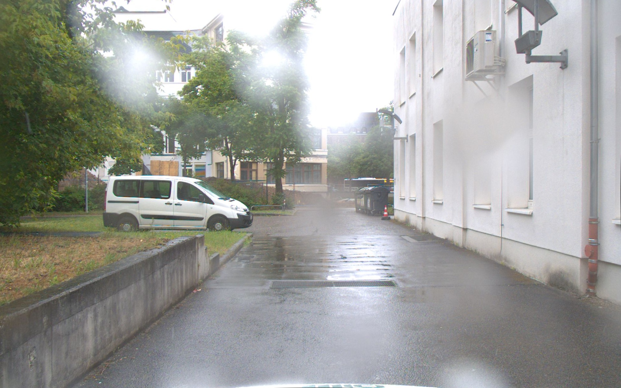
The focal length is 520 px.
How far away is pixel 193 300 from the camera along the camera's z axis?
7.44 meters

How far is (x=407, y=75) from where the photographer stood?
20406 millimetres

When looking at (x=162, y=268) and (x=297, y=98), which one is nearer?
(x=162, y=268)

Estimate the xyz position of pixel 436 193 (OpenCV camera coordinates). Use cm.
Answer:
(372, 8, 1606)

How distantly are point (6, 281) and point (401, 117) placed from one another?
18671 millimetres

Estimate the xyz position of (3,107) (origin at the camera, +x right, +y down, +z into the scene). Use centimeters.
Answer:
(-441, -112, 737)

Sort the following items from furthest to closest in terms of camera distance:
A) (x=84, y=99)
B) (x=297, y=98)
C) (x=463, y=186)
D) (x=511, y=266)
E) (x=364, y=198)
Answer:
(x=297, y=98)
(x=364, y=198)
(x=463, y=186)
(x=511, y=266)
(x=84, y=99)

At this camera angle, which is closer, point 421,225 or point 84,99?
point 84,99

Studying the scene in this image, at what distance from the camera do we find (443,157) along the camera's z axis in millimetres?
15942

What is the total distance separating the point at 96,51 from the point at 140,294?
4.87 metres

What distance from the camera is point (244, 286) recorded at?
8461 mm

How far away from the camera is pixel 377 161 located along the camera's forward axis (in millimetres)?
74497

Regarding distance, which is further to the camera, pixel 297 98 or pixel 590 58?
pixel 297 98

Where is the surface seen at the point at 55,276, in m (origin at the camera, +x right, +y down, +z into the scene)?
(-2.25, 0.71, 4.52)

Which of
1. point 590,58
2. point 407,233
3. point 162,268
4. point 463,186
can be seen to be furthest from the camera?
point 407,233

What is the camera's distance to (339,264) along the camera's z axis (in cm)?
1110

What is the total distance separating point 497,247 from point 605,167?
3.97m

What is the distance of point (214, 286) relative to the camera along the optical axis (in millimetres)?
8426

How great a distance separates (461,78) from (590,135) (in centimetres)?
586

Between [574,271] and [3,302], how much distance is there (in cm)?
719

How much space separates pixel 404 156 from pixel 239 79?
59.1ft

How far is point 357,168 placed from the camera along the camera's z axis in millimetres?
75630

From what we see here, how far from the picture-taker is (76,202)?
30.5 m
